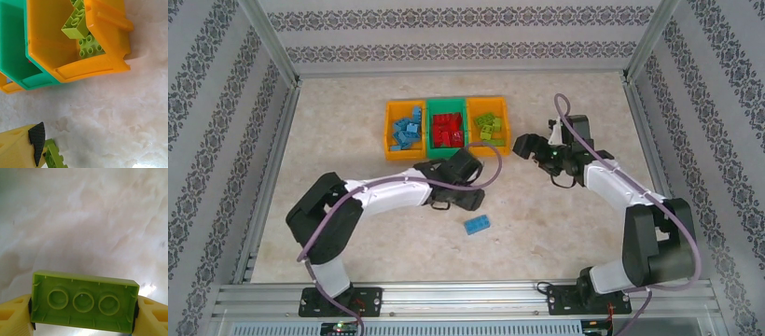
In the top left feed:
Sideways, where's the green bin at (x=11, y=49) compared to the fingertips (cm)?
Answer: The left/right displacement of the green bin at (x=11, y=49) relative to the tool tip is 18.1 centimeters left.
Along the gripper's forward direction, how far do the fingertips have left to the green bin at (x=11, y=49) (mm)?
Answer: The along-axis distance from the fingertips to the green bin at (x=11, y=49) works out to 222 millimeters.
